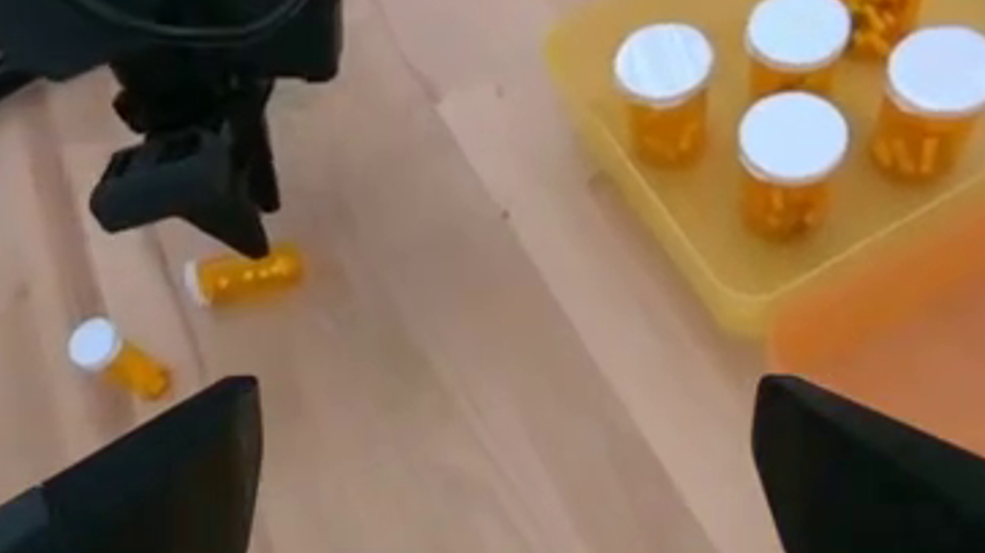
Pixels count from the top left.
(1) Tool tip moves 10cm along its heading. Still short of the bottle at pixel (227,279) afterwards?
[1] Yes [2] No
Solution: [1]
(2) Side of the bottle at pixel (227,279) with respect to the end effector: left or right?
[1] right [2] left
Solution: [2]
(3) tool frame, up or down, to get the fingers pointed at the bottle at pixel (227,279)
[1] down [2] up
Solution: [1]
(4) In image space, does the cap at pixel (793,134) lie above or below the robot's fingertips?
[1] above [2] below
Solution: [1]
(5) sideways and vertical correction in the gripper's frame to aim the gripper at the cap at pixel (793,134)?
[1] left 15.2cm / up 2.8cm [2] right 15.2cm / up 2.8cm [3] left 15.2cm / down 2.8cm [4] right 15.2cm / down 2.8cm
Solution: [4]
